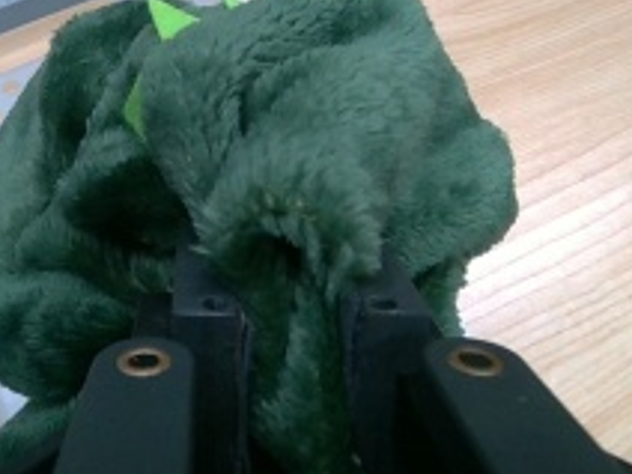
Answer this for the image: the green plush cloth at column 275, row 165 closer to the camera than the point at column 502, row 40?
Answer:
yep
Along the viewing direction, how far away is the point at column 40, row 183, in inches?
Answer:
4.7
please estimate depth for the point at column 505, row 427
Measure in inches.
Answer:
2.6
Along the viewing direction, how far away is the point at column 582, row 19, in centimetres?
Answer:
36.6
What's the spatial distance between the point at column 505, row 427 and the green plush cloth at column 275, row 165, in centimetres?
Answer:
4.1
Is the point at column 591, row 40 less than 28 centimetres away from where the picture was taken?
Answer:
nope
